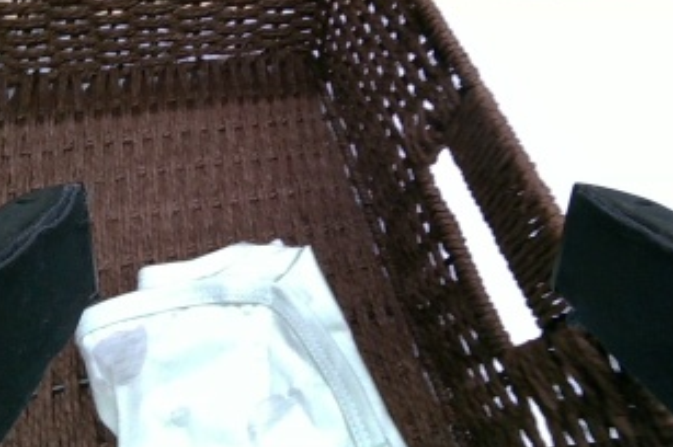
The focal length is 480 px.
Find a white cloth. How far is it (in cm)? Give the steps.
Location: (231, 380)
Edge pixels: (82, 352), (358, 352)
Span in pixels = 358 - 82 = 276 px
Physical span ~ 11.5 cm
Distance = focal length * physical span / span in pixels = 480 * 11.5 / 276 = 20.0 cm
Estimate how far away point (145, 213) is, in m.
0.251
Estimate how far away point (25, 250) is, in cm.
6.8
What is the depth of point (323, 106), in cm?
31.2
